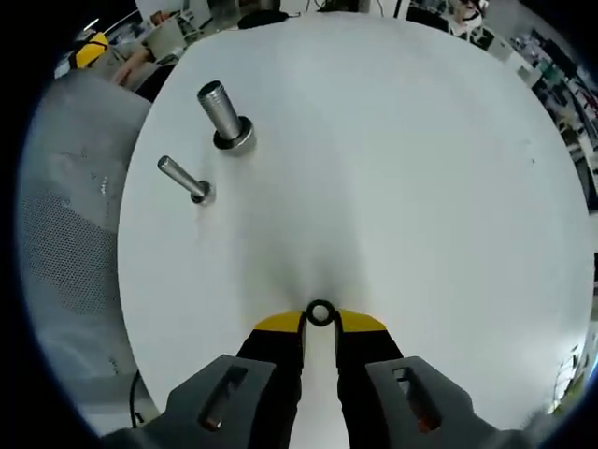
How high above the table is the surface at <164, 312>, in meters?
0.000 metres

